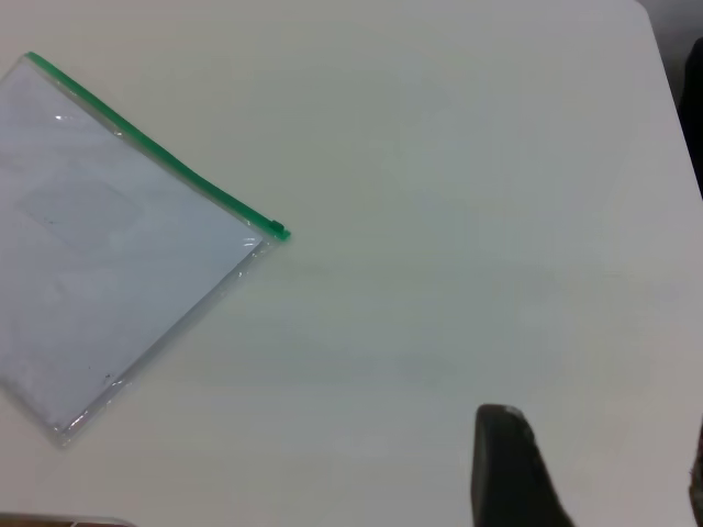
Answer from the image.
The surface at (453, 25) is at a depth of 71 cm.
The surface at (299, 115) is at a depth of 64 cm.
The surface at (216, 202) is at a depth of 59 cm.
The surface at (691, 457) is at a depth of 47 cm.
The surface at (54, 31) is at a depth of 71 cm.
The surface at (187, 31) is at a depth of 71 cm.
